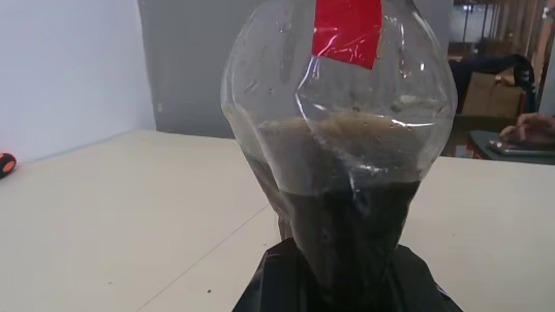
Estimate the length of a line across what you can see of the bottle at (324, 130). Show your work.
Real size ≈ 3.8 cm
Edges: (252, 167), (448, 68)
Apparent size = √((448 - 252)² + (167 - 68)²) = 220 px
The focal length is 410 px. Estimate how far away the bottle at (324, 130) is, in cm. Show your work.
Depth = focal length · real size / apparent size = 410 · 3.8 / 220 = 7.1 cm
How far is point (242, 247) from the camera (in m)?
0.34
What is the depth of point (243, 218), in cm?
39.5
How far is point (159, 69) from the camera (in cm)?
76.6
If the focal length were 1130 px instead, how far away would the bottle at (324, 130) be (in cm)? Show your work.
Depth = focal length · real size / apparent size = 1130 · 3.8 / 220 = 19.5 cm
